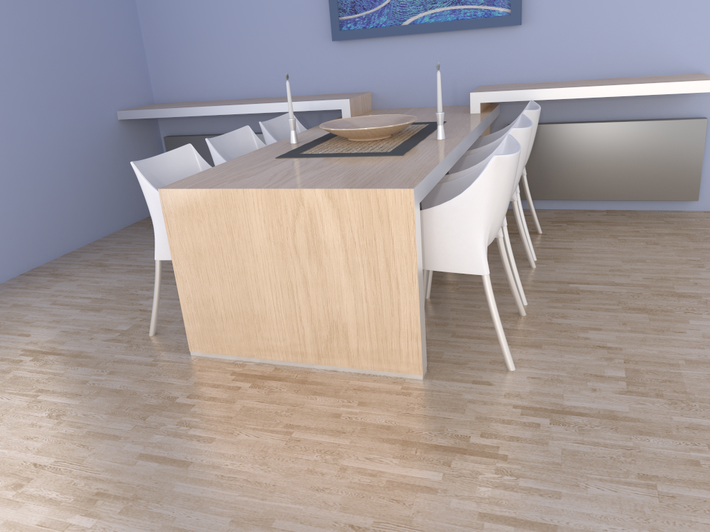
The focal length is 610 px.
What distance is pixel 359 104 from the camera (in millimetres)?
4095

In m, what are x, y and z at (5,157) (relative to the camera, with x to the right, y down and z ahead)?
(-2.08, -0.65, 3.66)

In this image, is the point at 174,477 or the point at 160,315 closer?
the point at 174,477

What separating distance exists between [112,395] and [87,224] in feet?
7.60

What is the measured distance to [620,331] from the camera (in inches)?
97.8

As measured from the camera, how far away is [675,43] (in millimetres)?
3620

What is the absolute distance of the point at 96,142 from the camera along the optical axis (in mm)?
4348

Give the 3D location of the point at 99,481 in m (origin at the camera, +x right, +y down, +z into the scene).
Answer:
(-0.77, 0.65, 1.86)

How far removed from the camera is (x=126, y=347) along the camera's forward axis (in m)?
2.71

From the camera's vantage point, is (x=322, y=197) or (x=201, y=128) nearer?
(x=322, y=197)

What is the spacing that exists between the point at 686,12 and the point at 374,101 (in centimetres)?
196

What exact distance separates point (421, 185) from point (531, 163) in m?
2.20

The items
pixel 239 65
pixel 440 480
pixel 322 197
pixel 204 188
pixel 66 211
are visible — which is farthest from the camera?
pixel 239 65

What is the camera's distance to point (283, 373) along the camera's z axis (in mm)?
2389

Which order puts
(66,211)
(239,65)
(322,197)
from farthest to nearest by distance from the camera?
1. (239,65)
2. (66,211)
3. (322,197)

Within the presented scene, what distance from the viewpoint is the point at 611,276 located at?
3.02 metres

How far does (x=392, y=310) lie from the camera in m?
2.20

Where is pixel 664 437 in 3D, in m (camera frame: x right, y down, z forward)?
(0.93, 0.51, 1.84)

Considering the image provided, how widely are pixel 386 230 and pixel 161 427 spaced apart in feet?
3.36

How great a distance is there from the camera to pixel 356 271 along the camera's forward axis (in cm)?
219

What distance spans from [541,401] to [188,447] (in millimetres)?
1177

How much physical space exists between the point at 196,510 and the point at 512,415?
1016mm

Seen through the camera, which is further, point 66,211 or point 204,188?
point 66,211
